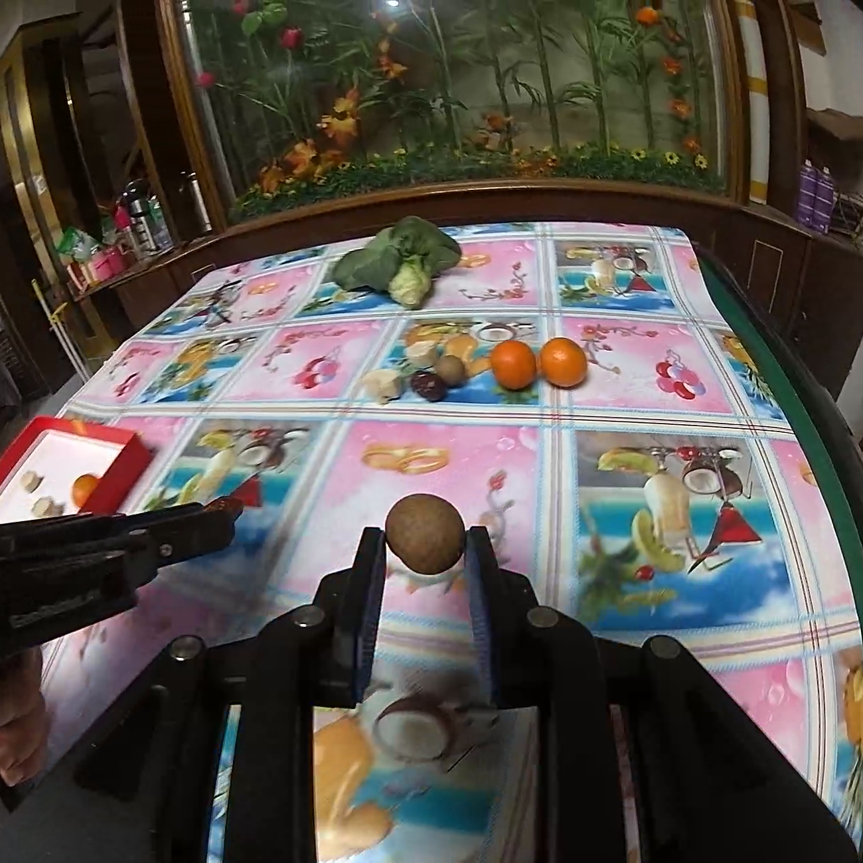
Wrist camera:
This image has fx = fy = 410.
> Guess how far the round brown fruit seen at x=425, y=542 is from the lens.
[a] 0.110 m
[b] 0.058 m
a
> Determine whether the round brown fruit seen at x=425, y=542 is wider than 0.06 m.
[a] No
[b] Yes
a
